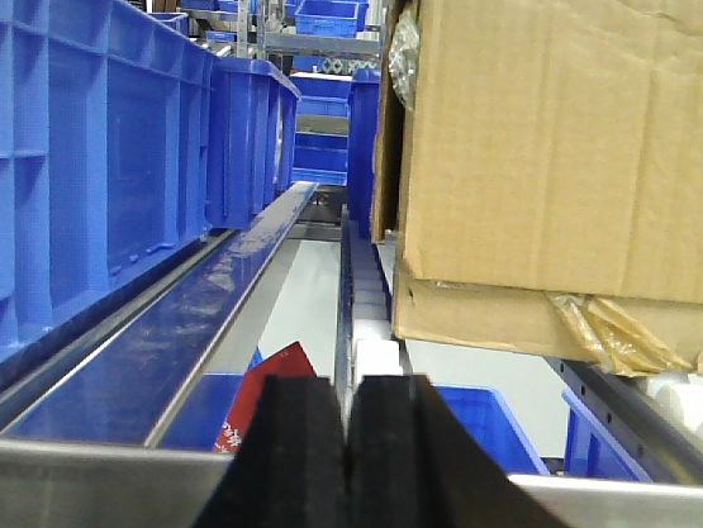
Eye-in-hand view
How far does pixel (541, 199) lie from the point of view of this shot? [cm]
I'd estimate 29.8 centimetres.

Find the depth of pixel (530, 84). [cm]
Approximately 28.9 centimetres.

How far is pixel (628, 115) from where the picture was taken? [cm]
Around 28.8 centimetres.

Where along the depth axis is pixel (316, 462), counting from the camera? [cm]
I'd say 8.4 centimetres.

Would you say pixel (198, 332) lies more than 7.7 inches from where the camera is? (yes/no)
yes

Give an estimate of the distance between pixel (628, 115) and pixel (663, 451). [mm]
Around 147 millimetres.

